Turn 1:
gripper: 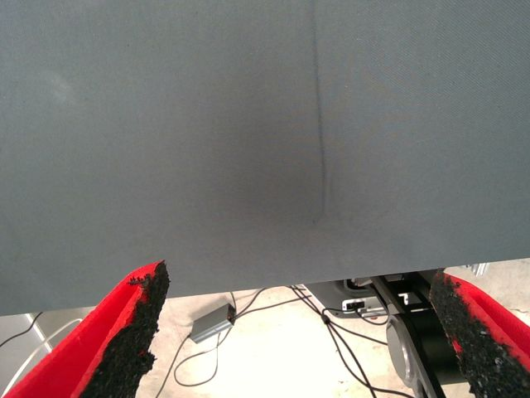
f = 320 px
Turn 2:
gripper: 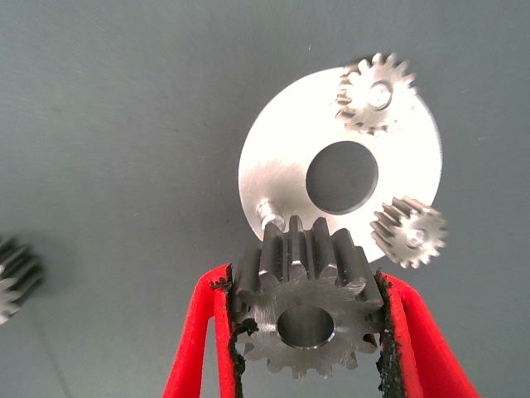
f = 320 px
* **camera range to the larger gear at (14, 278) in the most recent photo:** 21 centimetres
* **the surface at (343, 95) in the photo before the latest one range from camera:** 23 centimetres
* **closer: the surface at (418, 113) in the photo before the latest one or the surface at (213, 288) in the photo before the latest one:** The surface at (418, 113) in the photo before the latest one
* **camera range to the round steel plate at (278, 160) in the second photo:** 22 centimetres
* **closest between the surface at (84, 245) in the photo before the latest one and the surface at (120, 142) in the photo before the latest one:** The surface at (120, 142) in the photo before the latest one
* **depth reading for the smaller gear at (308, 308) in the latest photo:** 9 centimetres
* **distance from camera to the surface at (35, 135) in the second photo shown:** 20 centimetres
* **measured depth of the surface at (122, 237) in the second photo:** 23 centimetres
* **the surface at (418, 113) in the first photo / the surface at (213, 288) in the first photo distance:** 23 centimetres
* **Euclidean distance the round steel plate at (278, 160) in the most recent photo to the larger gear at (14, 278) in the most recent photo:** 19 centimetres
